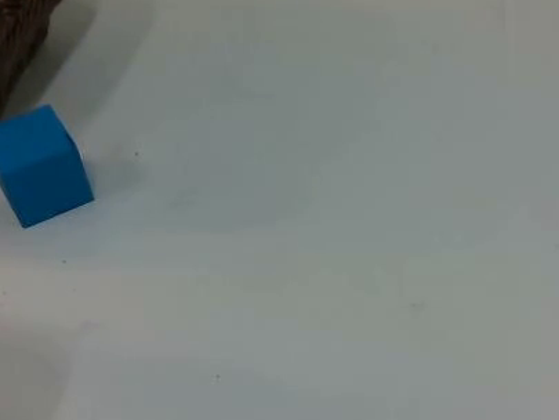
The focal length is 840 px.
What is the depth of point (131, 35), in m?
0.69
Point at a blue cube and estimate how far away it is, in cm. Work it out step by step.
Position in the image: (37, 163)
Endpoints: (17, 117), (58, 215)
Apparent size = sqrt((58 - 17)**2 + (215 - 117)**2) = 106 px
Actual size ~ 6.7 cm
Depth = focal length * actual size / apparent size = 840 * 6.7 / 106 = 53.1 cm
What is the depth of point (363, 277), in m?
0.51
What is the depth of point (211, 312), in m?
0.50
